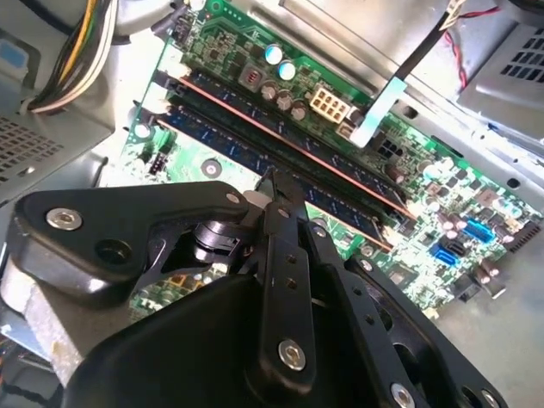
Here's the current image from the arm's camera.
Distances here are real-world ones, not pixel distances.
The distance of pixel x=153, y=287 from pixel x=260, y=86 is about 6 inches.
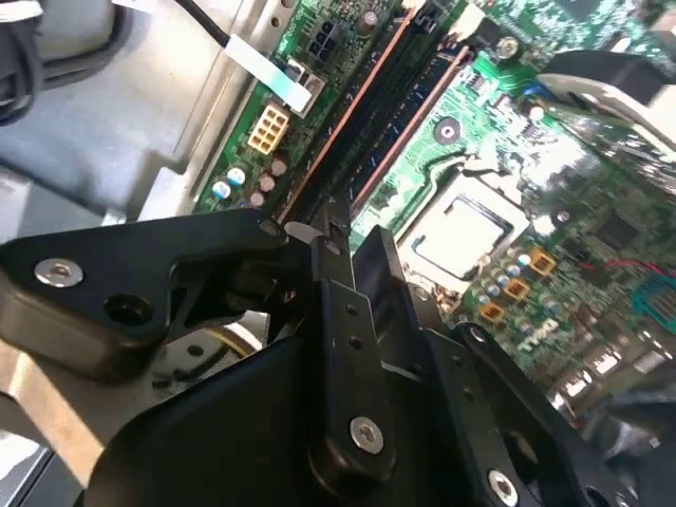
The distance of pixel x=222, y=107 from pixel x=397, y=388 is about 6 inches.
